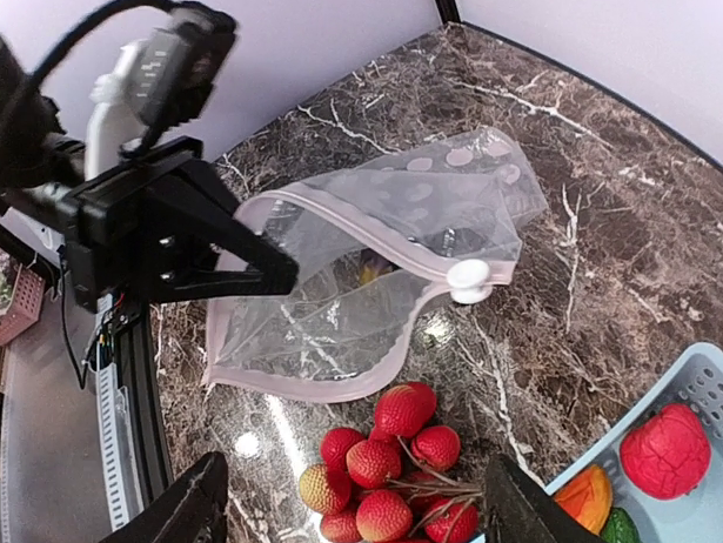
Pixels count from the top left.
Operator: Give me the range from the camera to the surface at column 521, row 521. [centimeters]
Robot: ~6.9 centimeters.
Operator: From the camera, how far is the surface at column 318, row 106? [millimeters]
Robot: ~651 millimeters.
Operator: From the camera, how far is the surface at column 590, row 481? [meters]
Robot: ~0.217 meters.
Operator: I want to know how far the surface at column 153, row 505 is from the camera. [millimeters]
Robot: ~64 millimeters.
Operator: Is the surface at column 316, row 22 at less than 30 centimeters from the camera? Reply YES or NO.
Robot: NO.
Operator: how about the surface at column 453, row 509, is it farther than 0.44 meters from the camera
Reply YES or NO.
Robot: NO.
